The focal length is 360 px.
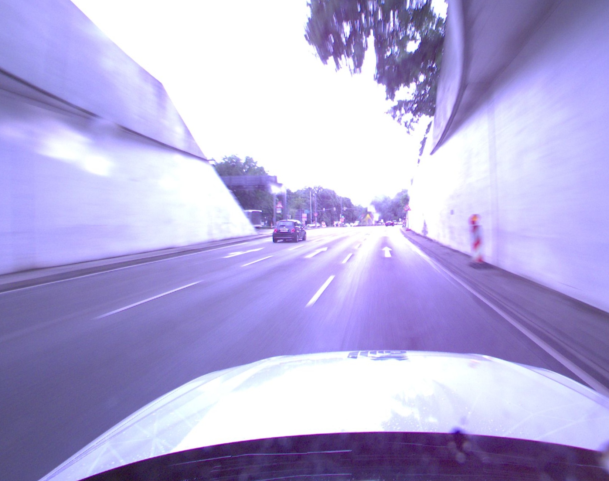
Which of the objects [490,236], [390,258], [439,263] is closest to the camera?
[490,236]

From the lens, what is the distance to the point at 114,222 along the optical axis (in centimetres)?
1500

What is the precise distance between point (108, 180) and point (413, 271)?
11567 millimetres

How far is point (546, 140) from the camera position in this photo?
5.94 m

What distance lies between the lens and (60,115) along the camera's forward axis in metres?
12.6

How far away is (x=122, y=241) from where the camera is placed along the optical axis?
15474 millimetres

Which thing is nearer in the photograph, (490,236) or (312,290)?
(312,290)

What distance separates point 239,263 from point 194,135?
440 inches

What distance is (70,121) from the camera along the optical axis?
12.9 meters

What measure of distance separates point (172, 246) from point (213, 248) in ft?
5.70

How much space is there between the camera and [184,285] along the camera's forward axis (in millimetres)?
8612

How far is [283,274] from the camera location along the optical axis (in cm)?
976

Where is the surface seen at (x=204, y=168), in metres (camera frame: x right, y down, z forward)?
(-5.57, -4.16, 22.14)

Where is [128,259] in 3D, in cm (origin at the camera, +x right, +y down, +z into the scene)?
(-580, 61, 1366)

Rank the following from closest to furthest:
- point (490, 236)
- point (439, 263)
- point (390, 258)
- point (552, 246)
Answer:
point (552, 246) < point (490, 236) < point (439, 263) < point (390, 258)

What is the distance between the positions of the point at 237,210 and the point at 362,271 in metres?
18.8

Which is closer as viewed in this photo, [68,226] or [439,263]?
[439,263]

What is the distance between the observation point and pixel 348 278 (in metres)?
8.85

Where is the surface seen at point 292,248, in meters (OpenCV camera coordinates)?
(-0.43, 0.36, 17.95)

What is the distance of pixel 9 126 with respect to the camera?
11.0 m

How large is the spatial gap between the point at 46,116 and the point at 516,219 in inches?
535

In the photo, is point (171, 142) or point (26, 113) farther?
point (171, 142)

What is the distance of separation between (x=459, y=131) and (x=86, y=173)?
1341cm
